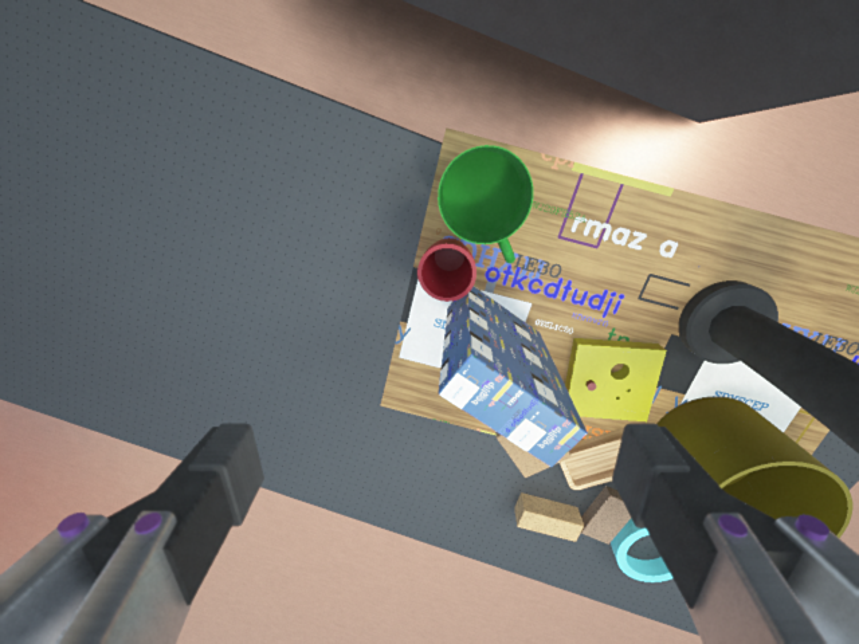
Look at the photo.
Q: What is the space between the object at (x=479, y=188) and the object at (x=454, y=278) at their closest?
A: 0.5 cm
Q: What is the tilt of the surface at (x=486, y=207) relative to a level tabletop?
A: 0°
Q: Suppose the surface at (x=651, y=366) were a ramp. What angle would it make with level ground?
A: 0°
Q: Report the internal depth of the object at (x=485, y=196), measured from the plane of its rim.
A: 6.7 cm
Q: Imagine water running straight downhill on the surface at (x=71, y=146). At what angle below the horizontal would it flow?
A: 0°
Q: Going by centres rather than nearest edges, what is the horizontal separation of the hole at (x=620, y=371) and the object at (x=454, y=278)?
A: 22.9 cm
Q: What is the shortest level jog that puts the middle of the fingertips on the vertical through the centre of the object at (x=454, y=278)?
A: 1.4 cm
